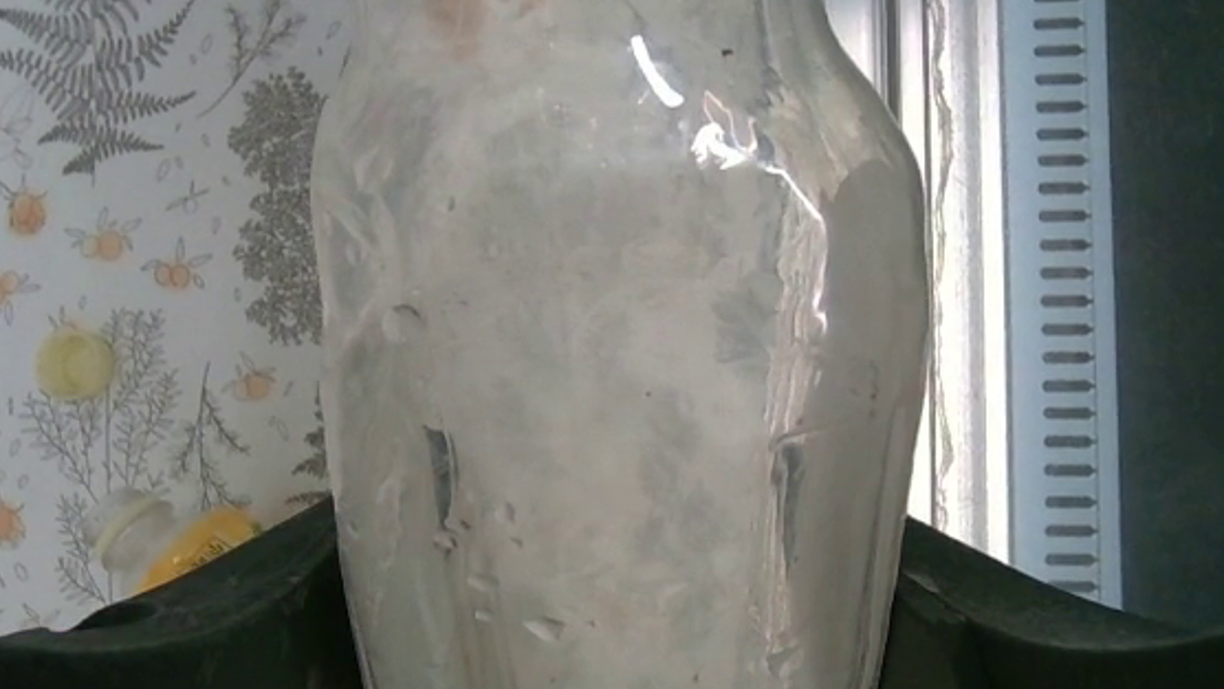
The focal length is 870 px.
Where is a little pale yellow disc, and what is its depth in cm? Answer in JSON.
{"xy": [75, 362], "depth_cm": 38.1}
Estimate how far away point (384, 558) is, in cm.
8.3
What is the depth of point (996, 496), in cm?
33.5
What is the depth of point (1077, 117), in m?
0.339
